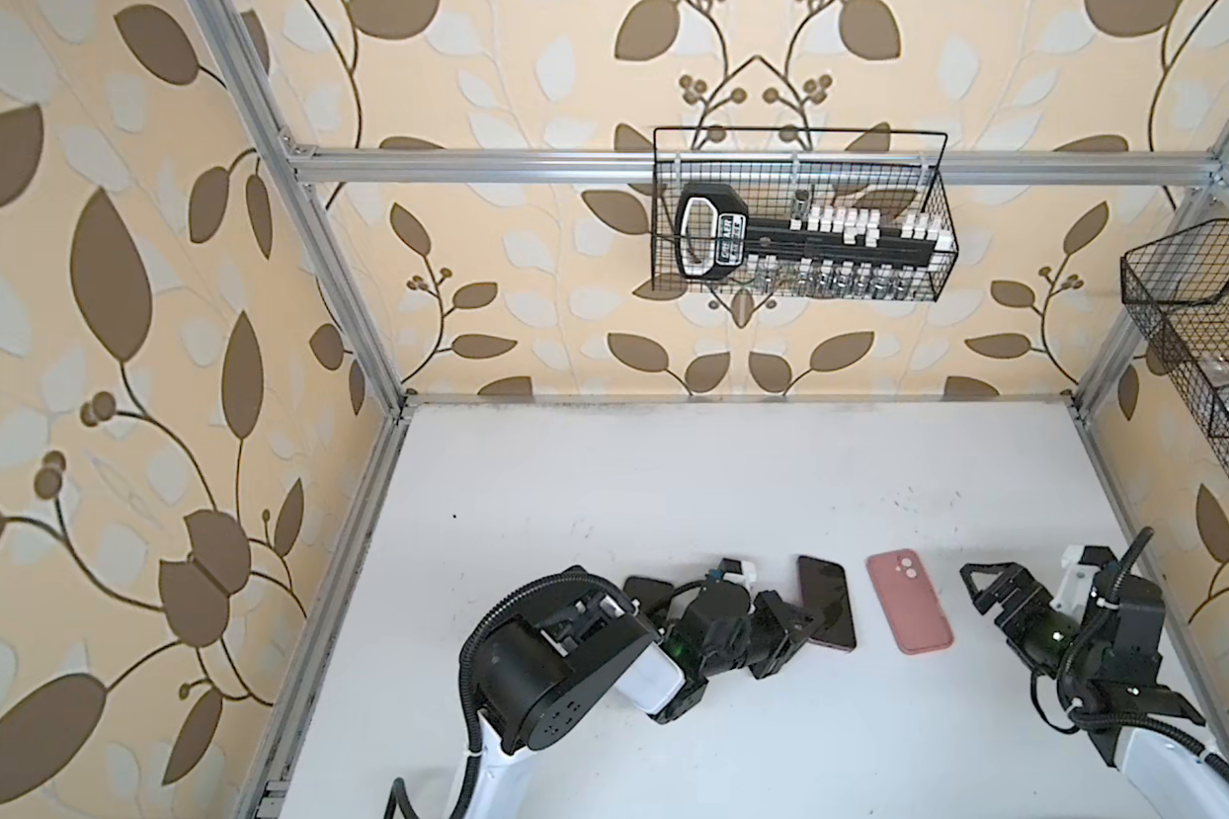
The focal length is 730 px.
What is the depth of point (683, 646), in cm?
79.0
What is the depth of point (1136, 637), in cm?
65.1
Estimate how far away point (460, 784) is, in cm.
60.0
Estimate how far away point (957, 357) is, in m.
1.190
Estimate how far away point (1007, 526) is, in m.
1.063
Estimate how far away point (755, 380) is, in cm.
124.2
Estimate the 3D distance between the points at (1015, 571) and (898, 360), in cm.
51.4
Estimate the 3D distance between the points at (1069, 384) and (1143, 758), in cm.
82.5
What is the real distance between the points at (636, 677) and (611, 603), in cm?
8.9
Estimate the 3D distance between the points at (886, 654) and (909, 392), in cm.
50.2
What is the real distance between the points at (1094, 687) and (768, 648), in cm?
33.8
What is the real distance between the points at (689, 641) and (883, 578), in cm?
35.4
